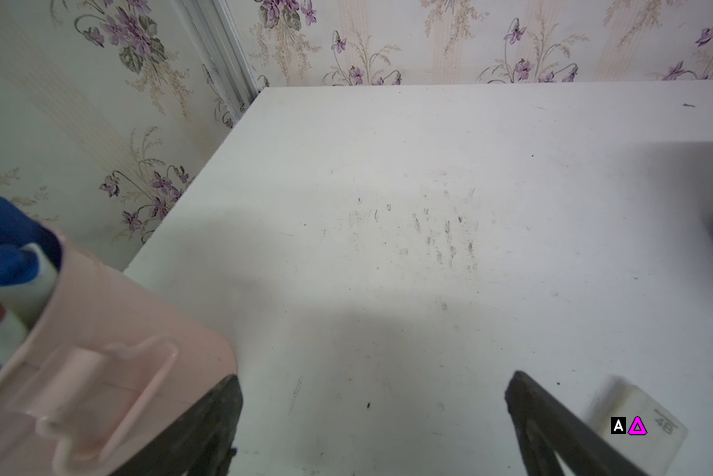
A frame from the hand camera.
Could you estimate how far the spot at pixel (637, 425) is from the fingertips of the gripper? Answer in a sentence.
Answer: Measured from the fingertips, the spot at pixel (637, 425) is 0.150 m away.
